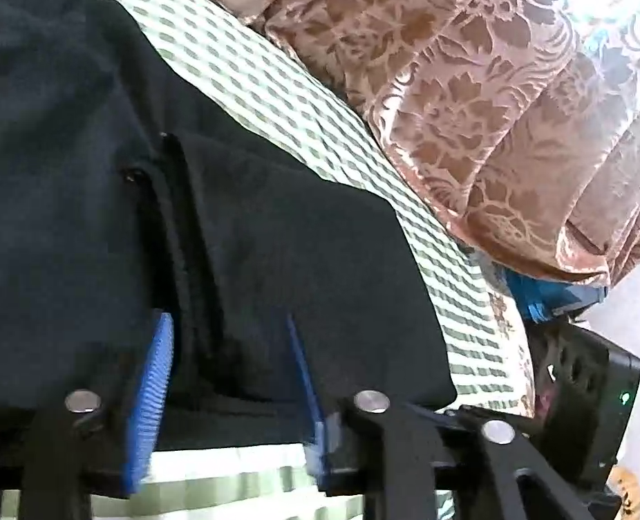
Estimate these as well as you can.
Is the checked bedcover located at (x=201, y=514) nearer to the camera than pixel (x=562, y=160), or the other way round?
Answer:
checked bedcover located at (x=201, y=514)
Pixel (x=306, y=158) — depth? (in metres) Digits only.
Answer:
0.441
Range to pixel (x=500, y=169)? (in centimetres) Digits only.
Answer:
70.2
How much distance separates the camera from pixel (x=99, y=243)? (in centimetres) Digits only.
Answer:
16.5
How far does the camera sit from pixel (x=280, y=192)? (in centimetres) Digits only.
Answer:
25.0
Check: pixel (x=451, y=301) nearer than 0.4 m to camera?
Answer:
no
